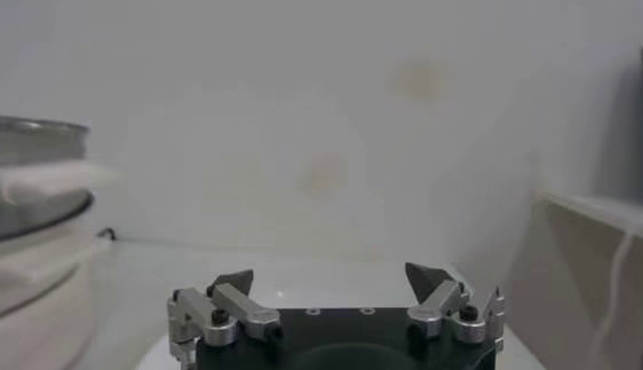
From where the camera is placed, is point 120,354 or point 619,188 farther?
point 619,188

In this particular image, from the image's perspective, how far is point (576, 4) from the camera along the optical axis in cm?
61.7

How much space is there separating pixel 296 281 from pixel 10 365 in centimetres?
35.9

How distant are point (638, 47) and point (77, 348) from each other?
90.1cm

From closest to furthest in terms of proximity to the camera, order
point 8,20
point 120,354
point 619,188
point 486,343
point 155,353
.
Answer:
point 486,343, point 155,353, point 120,354, point 8,20, point 619,188

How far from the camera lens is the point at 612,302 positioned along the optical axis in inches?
27.35

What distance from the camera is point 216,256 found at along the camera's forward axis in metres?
0.642

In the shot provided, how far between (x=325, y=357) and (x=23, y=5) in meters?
0.781

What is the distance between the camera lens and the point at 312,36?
615 millimetres

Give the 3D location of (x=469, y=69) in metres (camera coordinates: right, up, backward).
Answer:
(0.246, 0.192, -0.631)

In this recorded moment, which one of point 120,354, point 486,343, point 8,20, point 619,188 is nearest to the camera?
point 486,343

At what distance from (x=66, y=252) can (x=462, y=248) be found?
0.612m

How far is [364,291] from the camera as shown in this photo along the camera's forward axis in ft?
1.853

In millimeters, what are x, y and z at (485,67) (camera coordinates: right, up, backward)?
(273, 196, -631)

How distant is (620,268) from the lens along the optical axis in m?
0.673

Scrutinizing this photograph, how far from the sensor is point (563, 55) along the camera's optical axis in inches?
24.87

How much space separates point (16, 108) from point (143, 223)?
29.5 centimetres

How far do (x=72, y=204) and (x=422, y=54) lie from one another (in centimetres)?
54.0

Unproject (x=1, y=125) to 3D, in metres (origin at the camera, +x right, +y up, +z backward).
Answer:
(-0.384, 0.071, -0.440)

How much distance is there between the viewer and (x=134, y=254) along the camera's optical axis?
0.614 m

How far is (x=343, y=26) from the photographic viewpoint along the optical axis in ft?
2.011
